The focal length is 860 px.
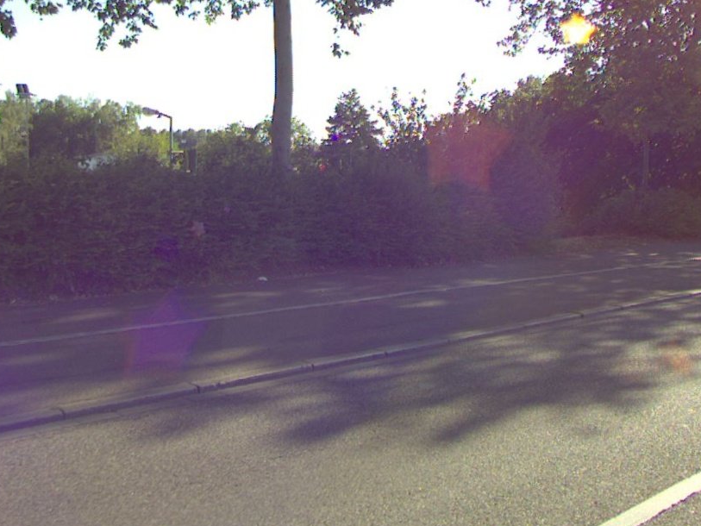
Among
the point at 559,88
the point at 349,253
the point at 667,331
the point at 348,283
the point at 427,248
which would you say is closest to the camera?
the point at 667,331

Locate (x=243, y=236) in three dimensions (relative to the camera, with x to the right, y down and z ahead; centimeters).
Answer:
(-151, -35, 1195)

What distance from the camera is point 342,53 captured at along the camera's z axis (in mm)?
17742

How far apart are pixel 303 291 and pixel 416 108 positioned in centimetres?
702

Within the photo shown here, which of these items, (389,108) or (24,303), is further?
(389,108)

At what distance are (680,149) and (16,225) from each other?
940 inches

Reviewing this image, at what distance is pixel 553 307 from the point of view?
10855 millimetres

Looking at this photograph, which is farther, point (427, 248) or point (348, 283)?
point (427, 248)

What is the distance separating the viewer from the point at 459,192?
52.7 ft

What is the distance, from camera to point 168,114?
22623 mm

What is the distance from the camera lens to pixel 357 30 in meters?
18.1

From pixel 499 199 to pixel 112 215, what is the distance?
877 cm

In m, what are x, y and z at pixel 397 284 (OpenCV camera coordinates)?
(0.62, 0.27, 11.92)

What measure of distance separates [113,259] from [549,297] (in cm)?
560

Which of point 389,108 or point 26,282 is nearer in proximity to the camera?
point 26,282

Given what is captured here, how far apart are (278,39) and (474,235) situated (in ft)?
16.5

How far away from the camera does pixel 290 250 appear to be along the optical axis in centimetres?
1256

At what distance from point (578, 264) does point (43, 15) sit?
10002mm

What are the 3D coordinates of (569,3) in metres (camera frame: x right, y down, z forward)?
(6.85, -7.89, 27.19)

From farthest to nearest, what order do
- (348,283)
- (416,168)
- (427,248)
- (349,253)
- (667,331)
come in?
(416,168) → (427,248) → (349,253) → (348,283) → (667,331)

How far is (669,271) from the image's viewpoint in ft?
49.4

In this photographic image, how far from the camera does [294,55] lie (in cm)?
1397

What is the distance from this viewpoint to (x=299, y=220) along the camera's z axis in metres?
12.7
